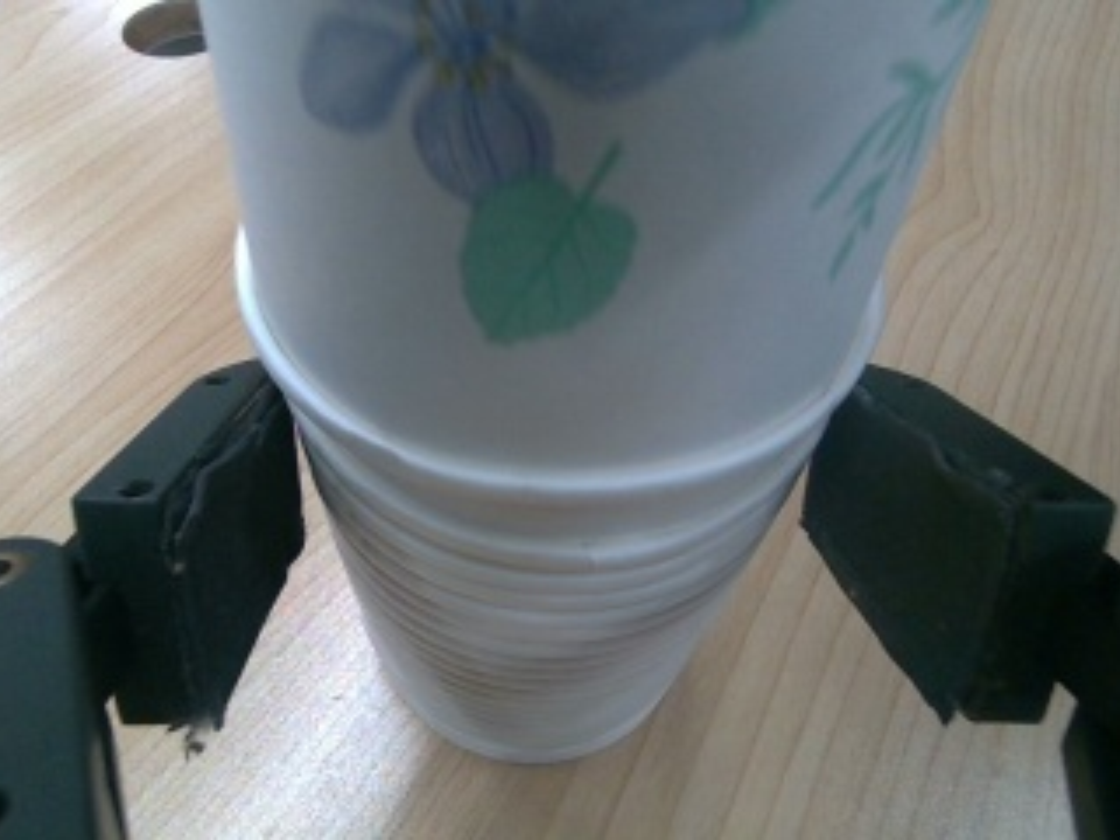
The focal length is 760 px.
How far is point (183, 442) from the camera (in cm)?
7.9
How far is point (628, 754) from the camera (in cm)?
15.8
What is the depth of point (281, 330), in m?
0.07
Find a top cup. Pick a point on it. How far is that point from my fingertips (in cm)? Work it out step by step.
Where the fingertips would meet: pixel (572, 470), depth: about 11.4 cm
Top cup: pixel (575, 190), depth: about 4.8 cm
Forward = object depth - fingertip depth = 4.8 - 11.4 = -6.6 cm
Right of the fingertips: about -0.5 cm
Down from the fingertips: about -2.2 cm
Straight-line distance = sqrt(forward^2 + right^2 + down^2) = sqrt((-6.6)^2 + (-0.5)^2 + (-2.2)^2) = 7.0 cm
